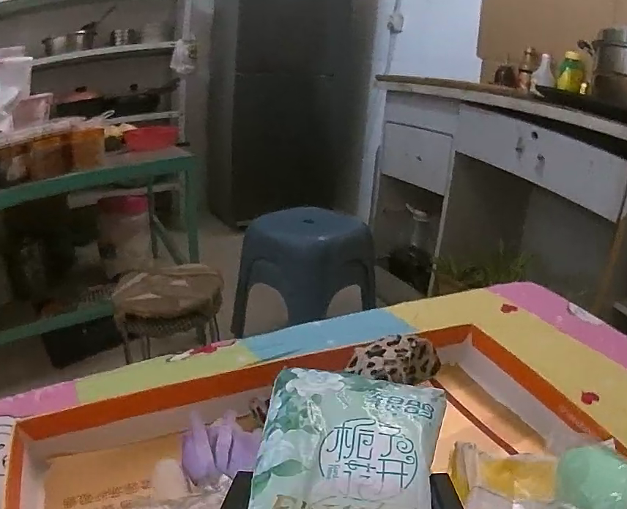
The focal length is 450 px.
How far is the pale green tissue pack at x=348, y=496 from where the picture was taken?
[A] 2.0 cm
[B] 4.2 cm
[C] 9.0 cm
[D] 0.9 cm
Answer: C
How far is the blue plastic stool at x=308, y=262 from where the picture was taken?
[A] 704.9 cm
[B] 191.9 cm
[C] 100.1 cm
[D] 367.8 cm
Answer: C
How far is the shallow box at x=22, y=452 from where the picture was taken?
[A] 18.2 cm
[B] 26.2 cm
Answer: A
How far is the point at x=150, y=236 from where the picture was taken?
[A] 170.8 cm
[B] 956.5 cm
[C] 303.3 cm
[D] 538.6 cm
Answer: A
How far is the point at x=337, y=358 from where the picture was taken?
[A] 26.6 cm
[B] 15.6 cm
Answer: A
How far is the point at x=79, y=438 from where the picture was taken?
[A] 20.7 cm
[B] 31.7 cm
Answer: A
